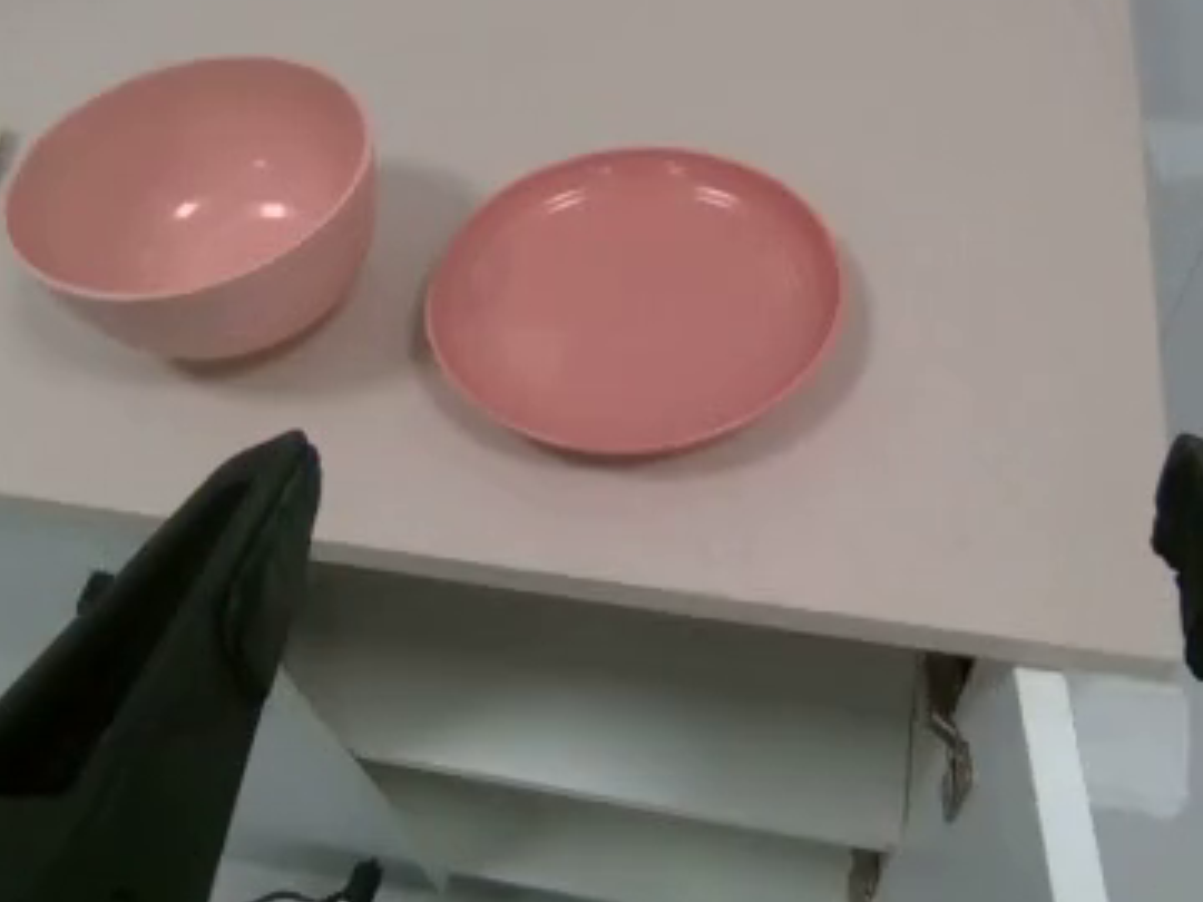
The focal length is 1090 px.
[request] how wide would u say the bowl is
No need to be exact.
[reply] 6 inches
[request] Along the viewing direction, how far away is the bowl? No need to be exact.
[reply] 19 inches
